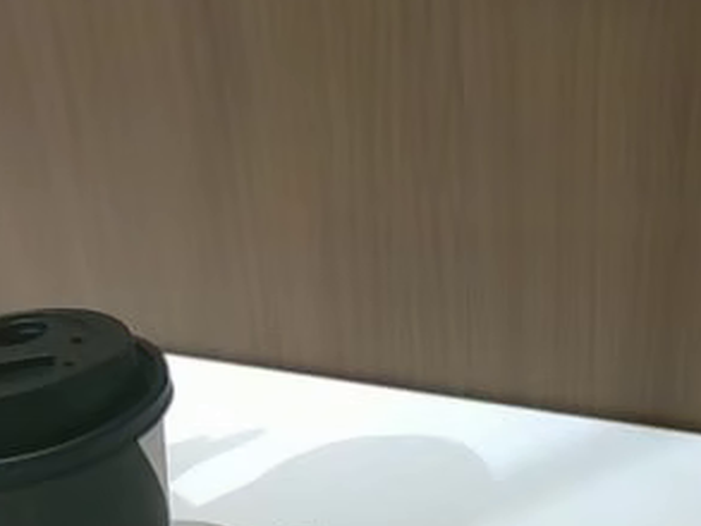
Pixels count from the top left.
Which one is more in the foreground, point (51, 194) or point (539, 1)?
A. point (51, 194)
B. point (539, 1)
B.
Compute the norm of the vector from point (539, 1) to point (589, 34).
A. 4.1 cm
B. 2.4 cm
B.
Given point (415, 175) and point (29, 142), return the one farther from the camera.
A. point (29, 142)
B. point (415, 175)
A.
